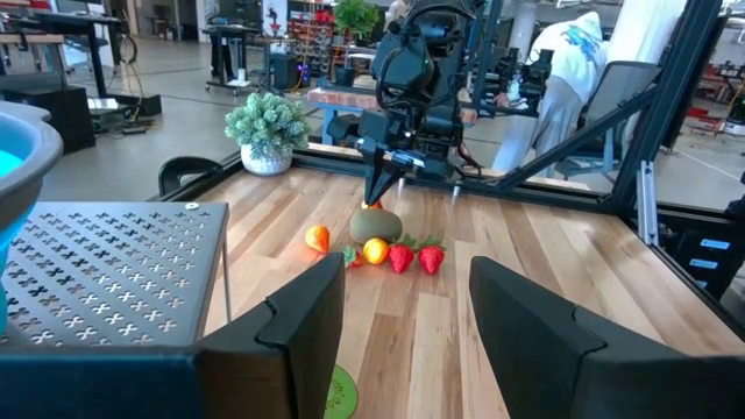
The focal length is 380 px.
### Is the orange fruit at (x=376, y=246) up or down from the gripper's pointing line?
Down

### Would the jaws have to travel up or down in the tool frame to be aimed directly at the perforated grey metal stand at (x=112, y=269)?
Down

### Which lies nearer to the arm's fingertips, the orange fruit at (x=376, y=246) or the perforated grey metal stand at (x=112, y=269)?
The perforated grey metal stand

